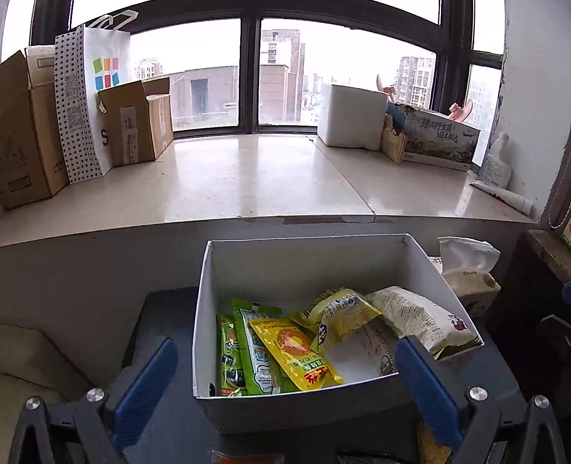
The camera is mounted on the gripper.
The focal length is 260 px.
what is distance between the tissue pack at (469, 278) and the white open box at (294, 260)
Answer: 0.288 m
Is it the white open box at (294, 260) or point (205, 78) that's closer to the camera?
Answer: It's the white open box at (294, 260).
How big is the depth gap between point (258, 66) and the tissue pack at (469, 278)?
Answer: Point (258, 66) is farther by 0.364 m.
